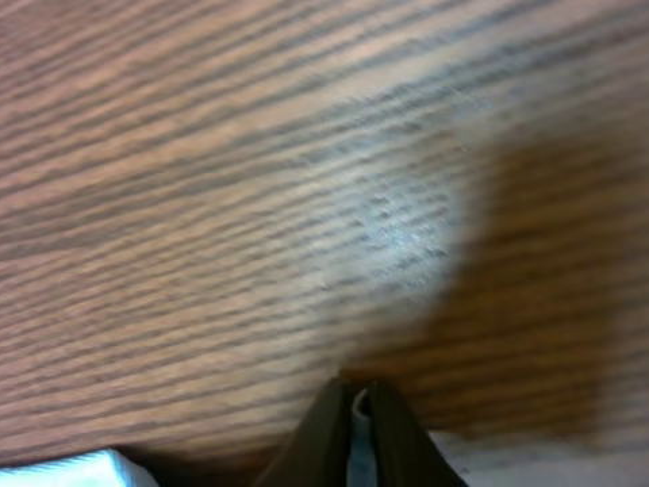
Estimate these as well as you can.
Q1. So how far away from us is point (x=217, y=383) in this picture? No need to be exact.
A1. 11cm.

Q2. Estimate the distance from the camera to point (x=165, y=65). No need to be exact.
A2. 10cm.

Q3. Tell me if point (x=81, y=267) is farther away than point (x=323, y=114).
A3. Yes.

Q4. Distance from camera to point (x=601, y=80): does it exceed 10cm?
A4. No.

Q5. How much depth separates point (x=605, y=226) from point (x=135, y=387)? No need to be exact.
A5. 4cm.

